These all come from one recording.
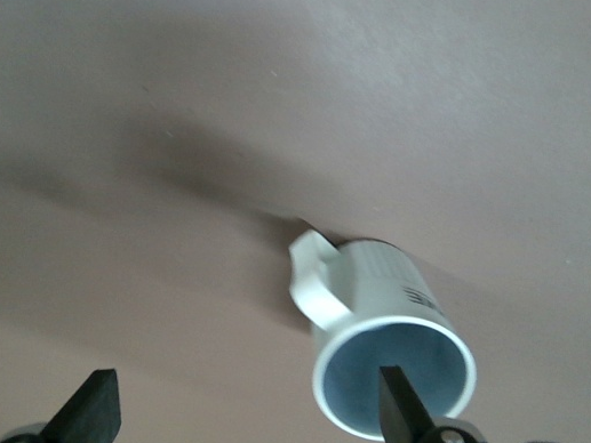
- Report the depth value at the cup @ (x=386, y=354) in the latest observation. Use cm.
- 29.7 cm
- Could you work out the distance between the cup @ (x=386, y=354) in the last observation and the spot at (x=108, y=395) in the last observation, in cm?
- 20.2 cm
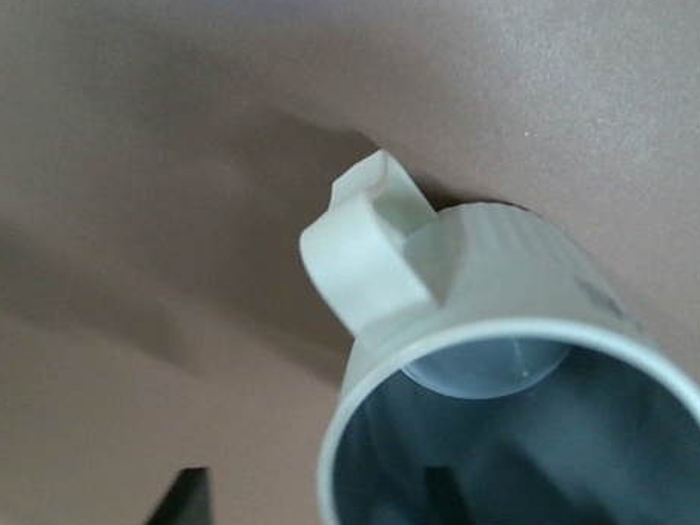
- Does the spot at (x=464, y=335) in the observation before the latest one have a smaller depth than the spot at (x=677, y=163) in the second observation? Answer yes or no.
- No
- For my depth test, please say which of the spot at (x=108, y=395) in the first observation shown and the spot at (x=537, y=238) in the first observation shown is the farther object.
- The spot at (x=537, y=238) in the first observation shown
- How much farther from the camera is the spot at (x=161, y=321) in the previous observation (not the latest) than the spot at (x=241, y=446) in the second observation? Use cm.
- 9.3 cm
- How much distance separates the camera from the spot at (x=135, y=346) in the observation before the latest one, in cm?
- 33.2 cm
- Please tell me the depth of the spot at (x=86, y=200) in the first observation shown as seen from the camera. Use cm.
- 28.4 cm
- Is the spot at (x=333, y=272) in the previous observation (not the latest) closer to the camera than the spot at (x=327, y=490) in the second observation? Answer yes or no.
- No
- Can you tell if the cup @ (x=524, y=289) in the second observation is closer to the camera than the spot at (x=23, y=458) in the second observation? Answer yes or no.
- Yes
